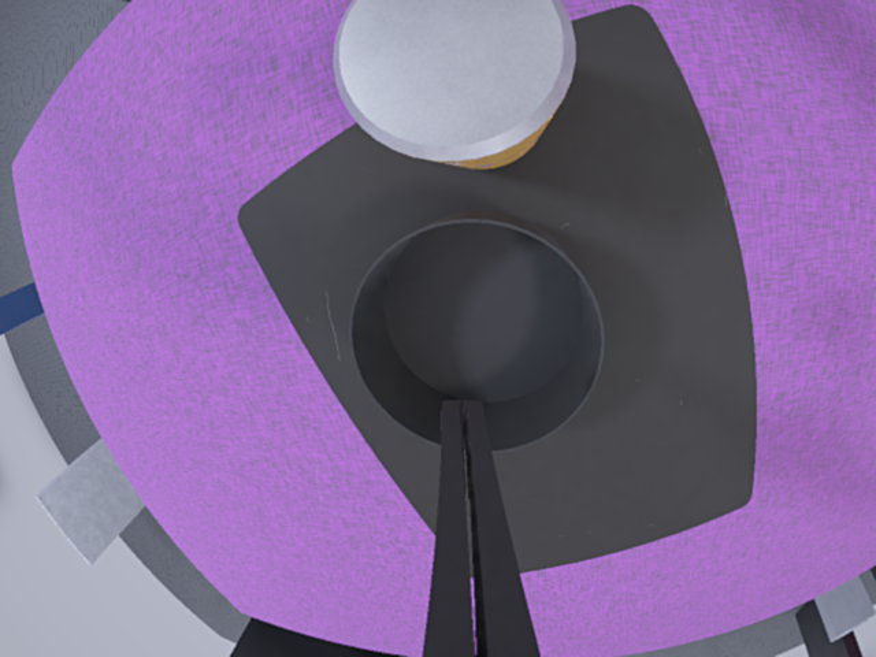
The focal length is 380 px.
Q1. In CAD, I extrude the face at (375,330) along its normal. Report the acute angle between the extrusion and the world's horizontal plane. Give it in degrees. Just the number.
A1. 1

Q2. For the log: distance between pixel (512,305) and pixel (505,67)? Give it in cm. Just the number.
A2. 15.0

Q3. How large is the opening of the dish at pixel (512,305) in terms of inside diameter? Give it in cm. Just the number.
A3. 12.5

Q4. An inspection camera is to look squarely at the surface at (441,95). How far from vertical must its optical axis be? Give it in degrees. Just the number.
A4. 0

